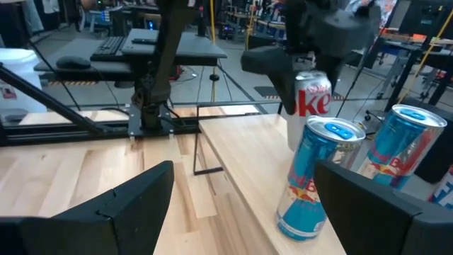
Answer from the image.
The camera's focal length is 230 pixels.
**Question:** In the image seen by the wrist camera, must the arm shift upward or downward to aim at the blue can located at (441,197)?
**Answer:** Down from the camera's view.

**Question:** How much farther forward along the tool axis is the placed can located at (334,137) than the fingertips in millimeters?
**Answer:** 87 mm forward.

**Question:** Which way, and how far, should the hand shift sideways to be centered on the placed can located at (334,137) in millimeters?
**Answer:** 84 mm right.

**Question:** In gripper-forward terms, how far away is the red Coca-Cola can located at (312,84) from the tips in millimeters?
**Answer:** That'd be 220 mm.

**Question:** What's the approach-axis offset to the blue can located at (441,197) from the fingertips in millimeters?
**Answer:** 91 mm along the approach axis.

**Question:** sideways and vertical correction to aim the gripper at the red Coca-Cola can located at (312,84) in millimeters?
**Answer:** 109 mm right and 2 mm up should do it.

**Question:** Camera view: the blue can located at (441,197) left or right of the gripper?
**Answer:** From what I can see, right.

